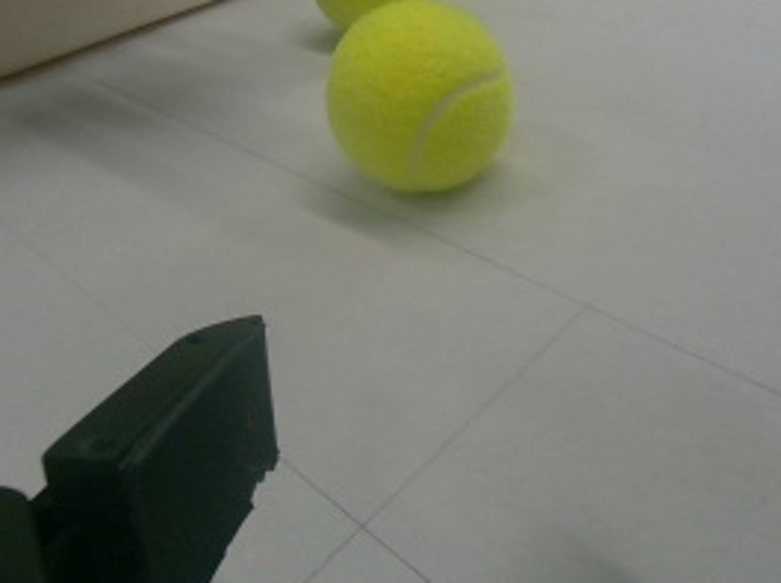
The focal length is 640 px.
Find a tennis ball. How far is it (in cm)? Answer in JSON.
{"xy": [419, 92], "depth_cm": 20.4}
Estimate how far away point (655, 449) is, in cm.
15.6
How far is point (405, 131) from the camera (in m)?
0.209
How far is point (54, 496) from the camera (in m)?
0.061
